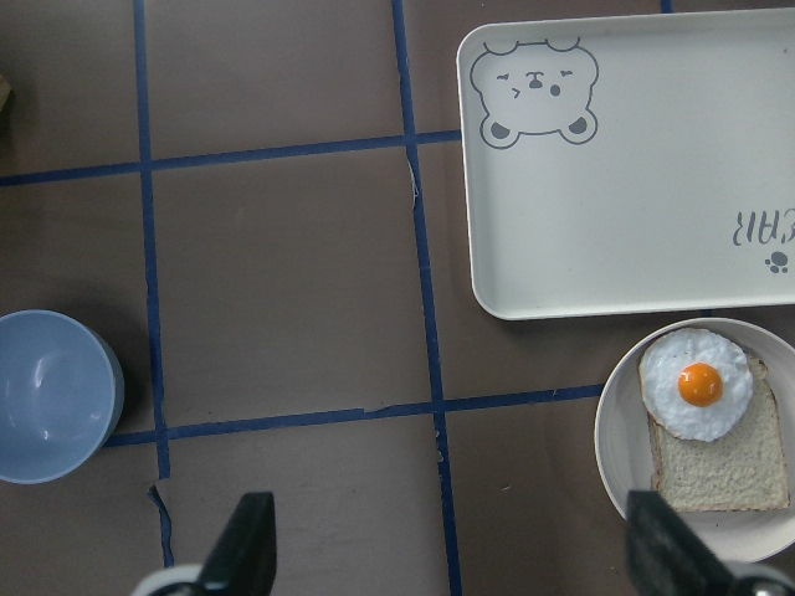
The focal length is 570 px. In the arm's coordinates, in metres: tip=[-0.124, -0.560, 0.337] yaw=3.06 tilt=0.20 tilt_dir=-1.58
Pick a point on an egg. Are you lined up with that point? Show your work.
Egg: at (697, 379)
Going straight down, the gripper lands at: (422, 402)
Gap right in the image ≈ 0.220 m
Gap up in the image ≈ 0.019 m
Image right, in the arm's axes = (cos(yaw), sin(yaw)) = (cos(3.06), sin(3.06)) = (-0.997, 0.082)
Image up, in the arm's axes = (-sin(yaw), cos(yaw)) = (-0.082, -0.997)
Move = gap right × image right + gap up × image up = 0.220 × (-0.997, 0.082) + 0.019 × (-0.082, -0.997) = (-0.221, -0.001) m
Goal = tip + move = (-0.124, -0.560) + (-0.221, -0.001) = (-0.345, -0.561) m
Distance to move = √((-0.221)² + (-0.001)²) = 0.221 m
Lined up (within 0.02 m)? 0.221 ≥ 0.02, so no
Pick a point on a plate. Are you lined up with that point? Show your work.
Plate: at (747, 537)
Going straight down, the gripper lands at: (422, 402)
Gap right in the image ≈ 0.266 m
Gap up in the image ≈ -0.111 m
Image right, in the arm's axes = (cos(yaw), sin(yaw)) = (cos(3.06), sin(3.06)) = (-0.997, 0.082)
Image up, in the arm's axes = (-sin(yaw), cos(yaw)) = (-0.082, -0.997)
Move = gap right × image right + gap up × image up = 0.266 × (-0.997, 0.082) + (-0.111) × (-0.082, -0.997) = (-0.256, 0.132) m
Goal = tip + move = (-0.124, -0.560) + (-0.256, 0.132) = (-0.380, -0.428) m
Distance to move = √((-0.256)² + 0.132²) = 0.288 m
Lined up (within 0.02 m)? 0.288 ≥ 0.02, so no
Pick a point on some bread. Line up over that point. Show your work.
Bread: at (735, 472)
Going straight down, the gripper lands at: (422, 402)
Gap right in the image ≈ 0.257 m
Gap up in the image ≈ -0.057 m
Image right, in the arm's axes = (cos(yaw), sin(yaw)) = (cos(3.06), sin(3.06)) = (-0.997, 0.082)
Image up, in the arm's axes = (-sin(yaw), cos(yaw)) = (-0.082, -0.997)
Move = gap right × image right + gap up × image up = 0.257 × (-0.997, 0.082) + (-0.057) × (-0.082, -0.997) = (-0.252, 0.078) m
Goal = tip + move = (-0.124, -0.560) + (-0.252, 0.078) = (-0.376, -0.482) m
Distance to move = √((-0.252)² + 0.078²) = 0.264 m
Lined up to begin with (within 0.02 m)? 0.264 ≥ 0.02, so no
